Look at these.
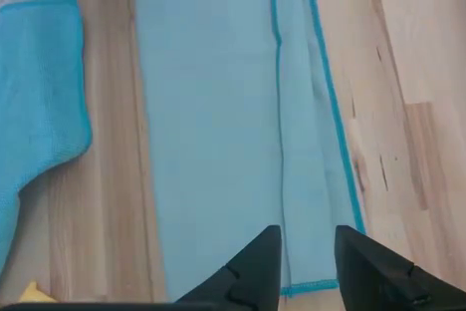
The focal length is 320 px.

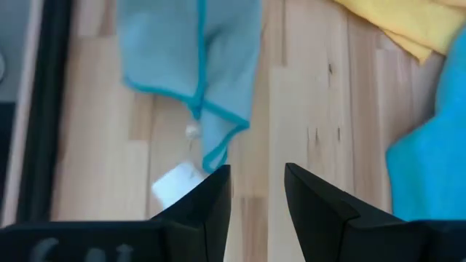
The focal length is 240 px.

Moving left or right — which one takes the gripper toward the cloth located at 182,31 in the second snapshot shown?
Left.
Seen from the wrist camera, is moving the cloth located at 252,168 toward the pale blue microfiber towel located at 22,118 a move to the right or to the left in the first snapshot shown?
Left.
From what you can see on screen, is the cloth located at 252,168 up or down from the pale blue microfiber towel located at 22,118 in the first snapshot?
Down.
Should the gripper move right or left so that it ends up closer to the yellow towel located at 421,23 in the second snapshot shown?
Right.
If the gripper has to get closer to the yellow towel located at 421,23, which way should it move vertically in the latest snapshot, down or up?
Up.
